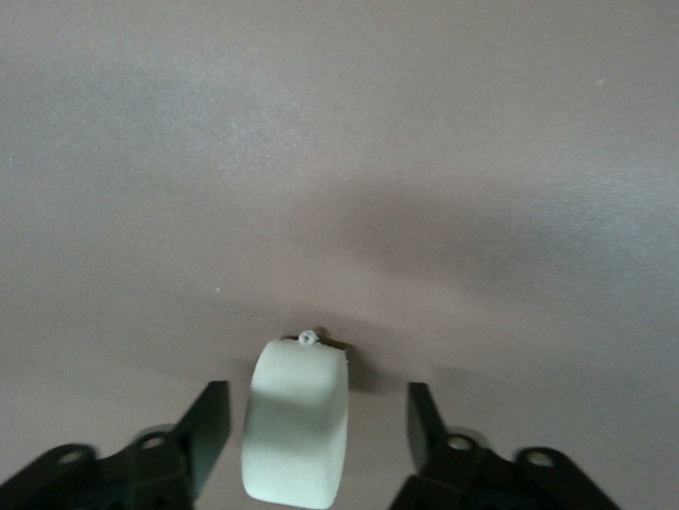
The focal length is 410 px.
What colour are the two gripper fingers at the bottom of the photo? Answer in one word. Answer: Black
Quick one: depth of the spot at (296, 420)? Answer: 13.6 cm
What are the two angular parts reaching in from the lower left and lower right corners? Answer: They are the fingers of a robot gripper.
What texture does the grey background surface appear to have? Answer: Smooth with a slight sheen
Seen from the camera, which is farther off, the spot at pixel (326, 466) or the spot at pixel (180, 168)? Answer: the spot at pixel (180, 168)
